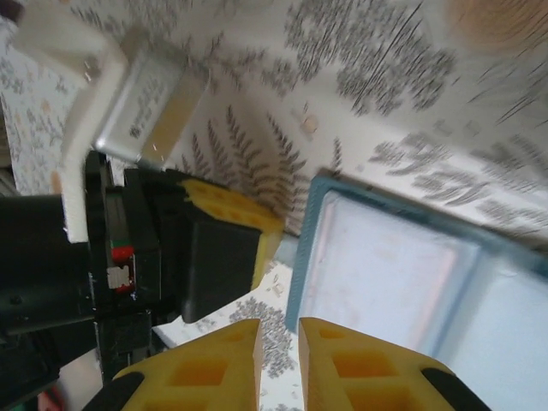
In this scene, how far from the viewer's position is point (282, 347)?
227 millimetres

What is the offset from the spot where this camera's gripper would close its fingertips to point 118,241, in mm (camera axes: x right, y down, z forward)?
(-55, -23, 20)

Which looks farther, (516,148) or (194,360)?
(516,148)

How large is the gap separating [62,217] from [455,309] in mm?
165

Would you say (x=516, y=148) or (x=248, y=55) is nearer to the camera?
(x=516, y=148)

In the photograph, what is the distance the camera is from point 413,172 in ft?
0.477

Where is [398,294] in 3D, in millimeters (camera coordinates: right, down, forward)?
(57, 42, 156)

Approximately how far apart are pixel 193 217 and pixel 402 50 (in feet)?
0.361

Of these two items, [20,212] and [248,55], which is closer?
[20,212]

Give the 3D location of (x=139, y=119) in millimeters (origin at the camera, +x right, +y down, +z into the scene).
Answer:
(-45, -28, 109)

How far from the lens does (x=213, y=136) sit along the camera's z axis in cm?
21.3

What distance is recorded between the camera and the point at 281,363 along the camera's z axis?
0.233 metres

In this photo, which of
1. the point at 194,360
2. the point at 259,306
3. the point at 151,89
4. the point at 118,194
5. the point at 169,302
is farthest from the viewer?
the point at 259,306

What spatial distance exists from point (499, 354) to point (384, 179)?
8.5 centimetres

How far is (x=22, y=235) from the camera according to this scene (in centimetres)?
12.0

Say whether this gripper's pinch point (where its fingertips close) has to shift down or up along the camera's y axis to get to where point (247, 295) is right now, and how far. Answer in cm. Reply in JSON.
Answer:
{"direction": "down", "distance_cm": 2.8}

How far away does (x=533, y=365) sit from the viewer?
128 mm

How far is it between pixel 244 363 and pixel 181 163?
193 mm

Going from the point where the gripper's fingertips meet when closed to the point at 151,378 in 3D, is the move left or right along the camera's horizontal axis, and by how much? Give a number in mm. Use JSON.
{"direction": "left", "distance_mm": 24}

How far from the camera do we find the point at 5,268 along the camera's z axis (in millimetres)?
116

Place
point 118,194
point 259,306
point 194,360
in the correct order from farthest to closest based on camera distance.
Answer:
point 259,306 > point 118,194 > point 194,360

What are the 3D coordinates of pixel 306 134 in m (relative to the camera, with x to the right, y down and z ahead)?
(0.015, -0.037, 0.172)

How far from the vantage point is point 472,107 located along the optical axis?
0.415 feet

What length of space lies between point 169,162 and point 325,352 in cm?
20.8

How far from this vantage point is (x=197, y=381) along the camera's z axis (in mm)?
71

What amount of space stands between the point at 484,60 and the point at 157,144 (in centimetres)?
12.1

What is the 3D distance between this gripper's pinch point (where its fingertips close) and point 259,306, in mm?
142
